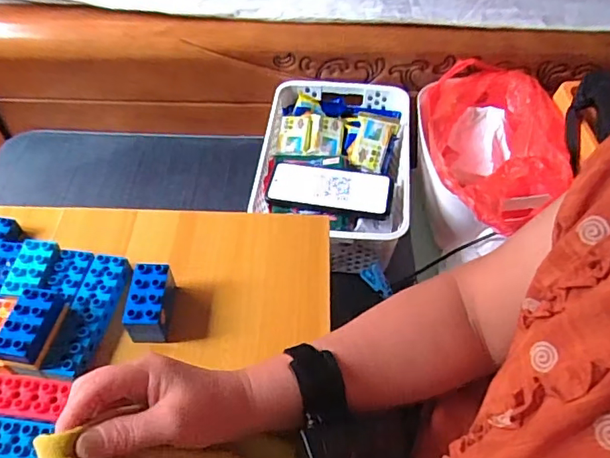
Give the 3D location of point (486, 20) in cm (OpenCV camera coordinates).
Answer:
(28.2, -32.3, 83.3)

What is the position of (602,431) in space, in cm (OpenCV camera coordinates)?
(14.3, 9.7, 24.3)

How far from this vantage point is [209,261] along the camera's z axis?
533mm

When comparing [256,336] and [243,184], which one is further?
[243,184]

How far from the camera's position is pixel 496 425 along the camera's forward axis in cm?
29.7

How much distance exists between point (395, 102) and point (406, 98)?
18 millimetres

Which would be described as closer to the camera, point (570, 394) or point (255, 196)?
point (570, 394)

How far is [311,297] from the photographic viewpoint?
0.512m

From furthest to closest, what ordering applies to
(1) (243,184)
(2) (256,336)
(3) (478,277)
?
1. (1) (243,184)
2. (2) (256,336)
3. (3) (478,277)

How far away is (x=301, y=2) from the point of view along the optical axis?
0.821m

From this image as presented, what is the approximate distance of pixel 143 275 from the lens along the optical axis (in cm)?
46.6

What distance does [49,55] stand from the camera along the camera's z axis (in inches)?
32.69

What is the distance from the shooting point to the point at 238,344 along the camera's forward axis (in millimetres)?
468

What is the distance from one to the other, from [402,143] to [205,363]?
0.468m

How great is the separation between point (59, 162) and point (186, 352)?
55.3 cm

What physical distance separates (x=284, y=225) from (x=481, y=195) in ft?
0.889

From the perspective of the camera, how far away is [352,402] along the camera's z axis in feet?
1.326

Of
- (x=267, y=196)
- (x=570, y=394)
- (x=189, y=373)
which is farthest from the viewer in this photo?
(x=267, y=196)

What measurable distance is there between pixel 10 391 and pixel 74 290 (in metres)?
0.106

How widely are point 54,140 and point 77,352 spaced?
59.8cm

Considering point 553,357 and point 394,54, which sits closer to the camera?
point 553,357

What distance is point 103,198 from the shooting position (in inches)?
33.14

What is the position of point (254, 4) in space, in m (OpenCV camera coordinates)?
(-0.080, -0.350, 0.832)
